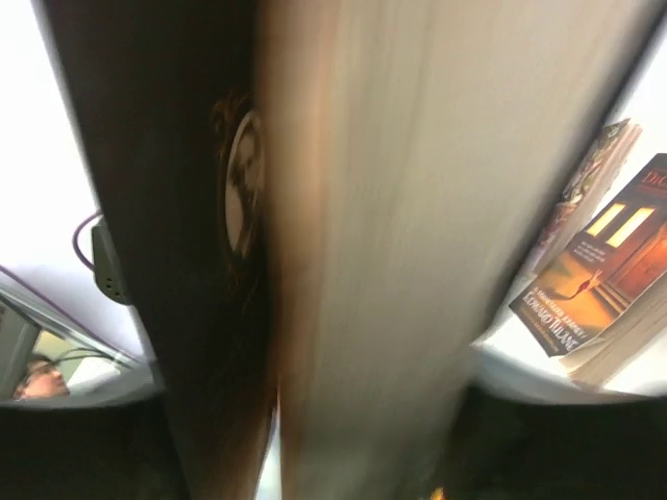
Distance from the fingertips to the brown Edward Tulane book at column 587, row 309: 28 centimeters.
